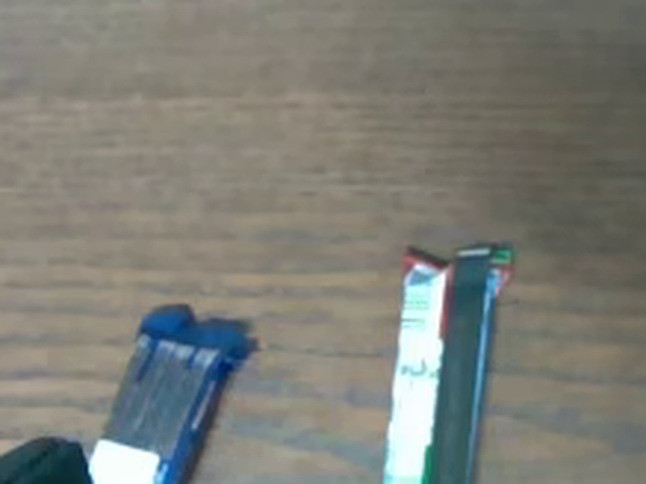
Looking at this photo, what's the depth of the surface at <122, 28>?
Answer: 40.1 cm
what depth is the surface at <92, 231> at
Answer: 38.0 cm
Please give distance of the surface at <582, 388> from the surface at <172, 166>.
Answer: 17.4 cm
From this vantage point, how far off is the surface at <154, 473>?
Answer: 33.0 cm
